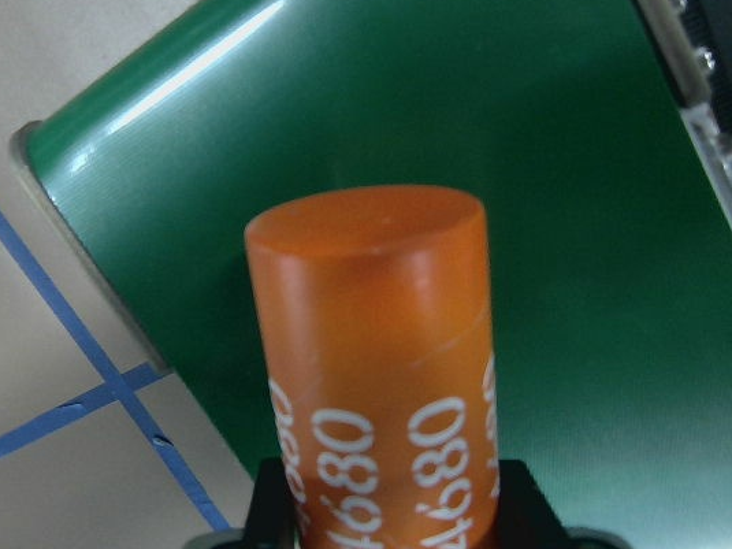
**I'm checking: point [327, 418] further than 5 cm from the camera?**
Yes.

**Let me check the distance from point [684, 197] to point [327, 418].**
9.4 cm.

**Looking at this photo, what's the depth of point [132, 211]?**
16.8 cm.

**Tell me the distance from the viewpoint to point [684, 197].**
14.5 cm.

